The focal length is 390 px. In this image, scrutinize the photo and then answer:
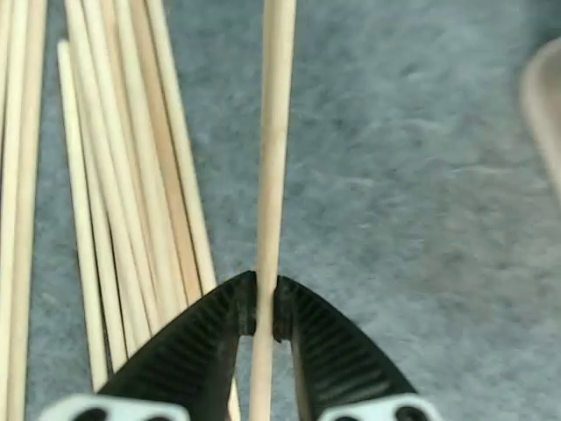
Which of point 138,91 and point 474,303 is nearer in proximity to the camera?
point 138,91

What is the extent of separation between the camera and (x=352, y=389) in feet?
0.266

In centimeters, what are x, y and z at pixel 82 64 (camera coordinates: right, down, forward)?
(-7.5, -5.3, 14.3)

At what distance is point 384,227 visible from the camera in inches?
6.41

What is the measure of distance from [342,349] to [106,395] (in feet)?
0.167

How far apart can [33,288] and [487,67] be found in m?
0.200

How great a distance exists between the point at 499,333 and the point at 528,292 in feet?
0.070

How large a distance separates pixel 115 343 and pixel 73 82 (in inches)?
3.94

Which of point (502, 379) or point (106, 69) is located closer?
point (106, 69)

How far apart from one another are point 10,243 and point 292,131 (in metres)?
0.116

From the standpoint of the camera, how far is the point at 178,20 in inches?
5.90

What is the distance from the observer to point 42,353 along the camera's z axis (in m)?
0.157

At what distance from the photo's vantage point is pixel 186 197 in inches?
5.96

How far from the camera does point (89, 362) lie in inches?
6.19

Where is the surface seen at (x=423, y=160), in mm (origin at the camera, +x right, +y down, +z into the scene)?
(54, -21, 162)

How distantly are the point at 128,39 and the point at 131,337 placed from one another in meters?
0.112

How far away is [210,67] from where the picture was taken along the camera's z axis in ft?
0.501

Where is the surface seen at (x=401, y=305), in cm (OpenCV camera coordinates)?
(4.6, 4.0, 16.6)

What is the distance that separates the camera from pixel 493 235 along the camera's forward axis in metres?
0.166

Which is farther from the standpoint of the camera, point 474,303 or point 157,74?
point 474,303

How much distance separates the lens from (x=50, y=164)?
15.2 cm
